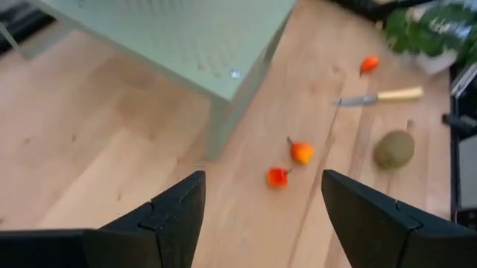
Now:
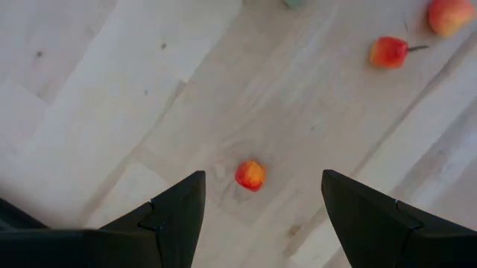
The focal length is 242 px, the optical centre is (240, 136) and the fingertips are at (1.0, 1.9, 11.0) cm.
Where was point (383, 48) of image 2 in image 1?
[272, 174]
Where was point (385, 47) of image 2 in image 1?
[273, 173]
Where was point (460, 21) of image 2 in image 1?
[308, 154]
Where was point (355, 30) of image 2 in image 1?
[253, 167]
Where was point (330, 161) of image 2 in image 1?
out of view
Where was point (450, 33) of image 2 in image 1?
[308, 161]
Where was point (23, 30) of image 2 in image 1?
out of view
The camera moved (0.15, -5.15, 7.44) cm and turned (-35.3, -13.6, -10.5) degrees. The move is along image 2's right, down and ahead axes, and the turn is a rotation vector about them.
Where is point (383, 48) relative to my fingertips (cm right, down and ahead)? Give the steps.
In image 1: (272, 174)
Lens distortion: small
Corrected for the turn = (272, 174) rotated by (35.3, 13.6, 10.5) degrees = (348, 26)
Disparity in x = 348 - 383 = -35 px
Pixels from centre = 348 - 240 = 108 px
Depth = (focal length × move right - pixels from centre × move ahead) / disparity = (242 × 0.15 - 108 × 7.44) / (-35) = (36.3 - 803.52) / (-35) = -767.22 / (-35) = 21.9 cm
Right of the camera ≈ 13.1 cm
Down from the camera ≈ -8.1 cm
From the fingertips = (right, down, depth) - fingertips = (13.1, -8.1, 21.9) - (1.0, 1.9, 11.0) = (12.1, -10.0, 10.9) cm
Would the fingertips close on that exact spot? no
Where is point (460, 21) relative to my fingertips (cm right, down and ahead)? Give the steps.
In image 1: (308, 154)
Lens distortion: small
Corrected for the turn = (308, 154) rotated by (35.3, 13.6, 10.5) degrees = (404, 7)
Disparity in x = 404 - 460 = -56 px
Pixels from centre = 404 - 240 = 164 px
Depth = (focal length × move right - pixels from centre × move ahead) / disparity = (242 × 0.15 - 164 × 7.44) / (-56) = (36.3 - 1220.16) / (-56) = -1183.86 / (-56) = 21.1 cm
Right of the camera ≈ 19.4 cm
Down from the camera ≈ -10.2 cm
From the fingertips = (right, down, depth) - fingertips = (19.4, -10.2, 21.1) - (1.0, 1.9, 11.0) = (18.4, -12.1, 10.1) cm
Would the fingertips close on that exact spot? no
